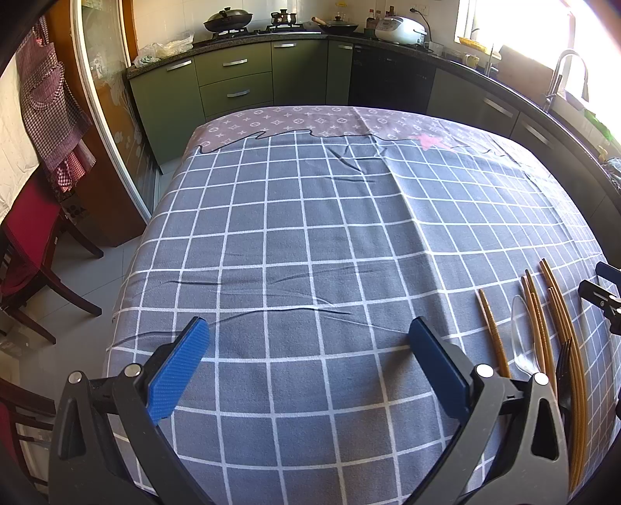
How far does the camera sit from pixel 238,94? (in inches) 47.9
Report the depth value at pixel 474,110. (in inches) 24.0
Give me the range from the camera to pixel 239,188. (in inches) 7.0
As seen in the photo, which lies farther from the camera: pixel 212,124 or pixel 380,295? pixel 212,124
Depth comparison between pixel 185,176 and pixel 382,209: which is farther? pixel 185,176
